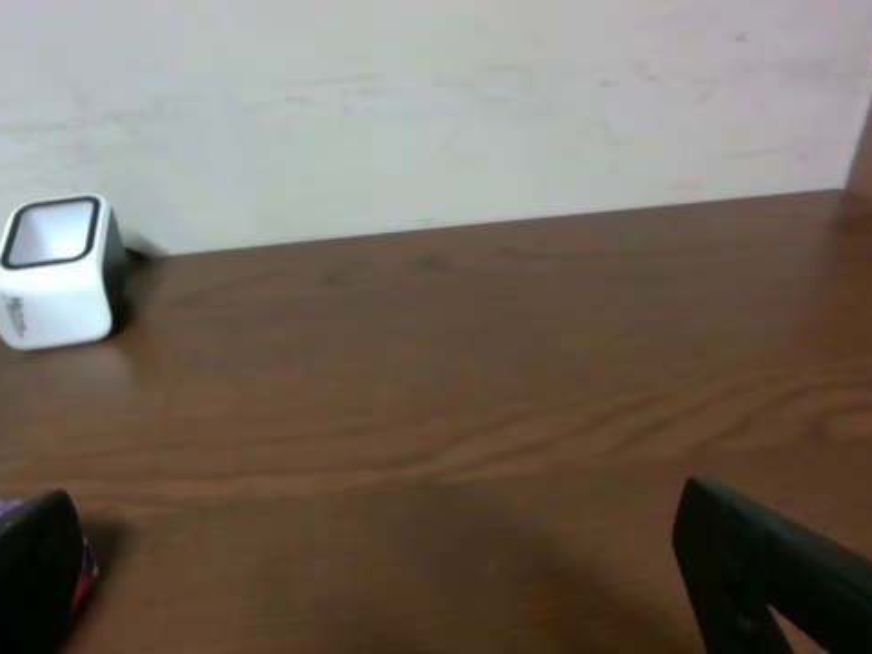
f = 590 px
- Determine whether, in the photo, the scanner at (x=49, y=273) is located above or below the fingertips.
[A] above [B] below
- A
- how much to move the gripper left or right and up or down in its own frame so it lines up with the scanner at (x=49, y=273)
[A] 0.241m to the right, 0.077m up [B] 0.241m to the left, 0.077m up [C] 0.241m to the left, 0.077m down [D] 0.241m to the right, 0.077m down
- C
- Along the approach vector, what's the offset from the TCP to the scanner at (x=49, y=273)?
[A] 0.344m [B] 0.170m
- A
